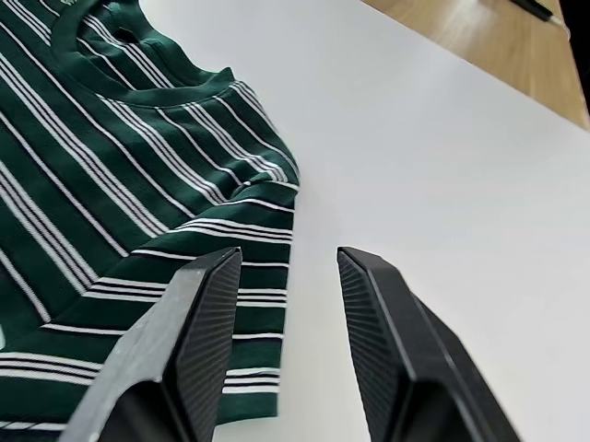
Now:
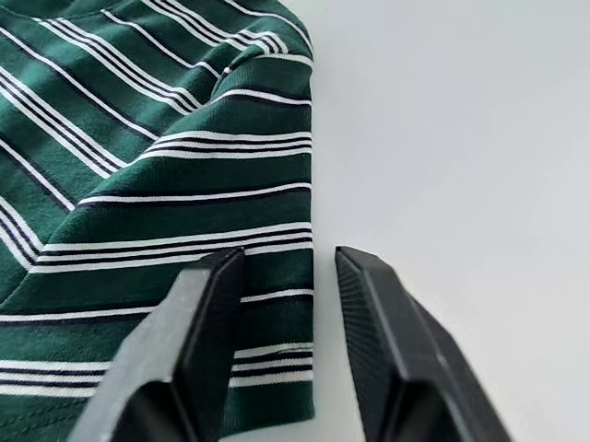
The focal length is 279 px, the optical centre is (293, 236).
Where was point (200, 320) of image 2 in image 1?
on the gripper
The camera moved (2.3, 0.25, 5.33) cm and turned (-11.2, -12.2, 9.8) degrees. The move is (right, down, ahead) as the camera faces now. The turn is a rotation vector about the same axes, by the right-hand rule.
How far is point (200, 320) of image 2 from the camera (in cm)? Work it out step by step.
Same point in image 1: it moves with the camera, so can't triangulate
Estimated depth ≈ 6.0 cm
